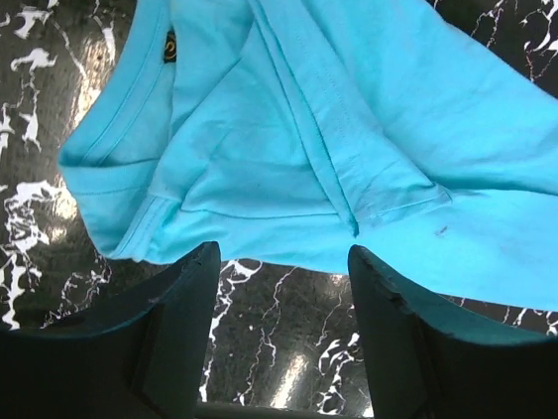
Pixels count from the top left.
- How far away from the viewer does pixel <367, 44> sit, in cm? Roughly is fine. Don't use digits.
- Twenty-four centimetres.
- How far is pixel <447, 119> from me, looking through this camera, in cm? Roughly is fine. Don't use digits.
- Twenty-seven centimetres.
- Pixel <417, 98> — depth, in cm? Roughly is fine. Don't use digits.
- Twenty-six centimetres.
